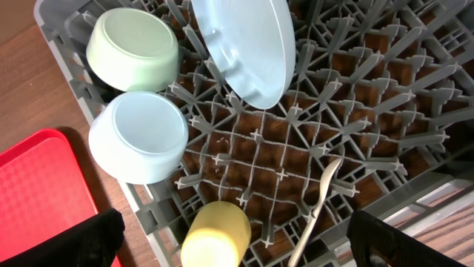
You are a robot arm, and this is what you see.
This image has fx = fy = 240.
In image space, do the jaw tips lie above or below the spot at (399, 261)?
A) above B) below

A)

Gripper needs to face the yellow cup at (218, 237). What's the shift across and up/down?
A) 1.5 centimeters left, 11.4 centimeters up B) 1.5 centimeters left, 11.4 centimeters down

B)

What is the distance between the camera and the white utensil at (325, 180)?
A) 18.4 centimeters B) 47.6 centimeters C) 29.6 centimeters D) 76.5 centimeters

C)

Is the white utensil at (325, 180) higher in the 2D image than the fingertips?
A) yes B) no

A)

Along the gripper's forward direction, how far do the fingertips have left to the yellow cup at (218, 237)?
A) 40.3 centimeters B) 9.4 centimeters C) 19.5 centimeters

B)

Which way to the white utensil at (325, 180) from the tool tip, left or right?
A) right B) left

A)

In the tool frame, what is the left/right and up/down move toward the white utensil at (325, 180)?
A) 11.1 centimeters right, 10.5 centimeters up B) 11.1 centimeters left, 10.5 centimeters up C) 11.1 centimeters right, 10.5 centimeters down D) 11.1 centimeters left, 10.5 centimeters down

C)

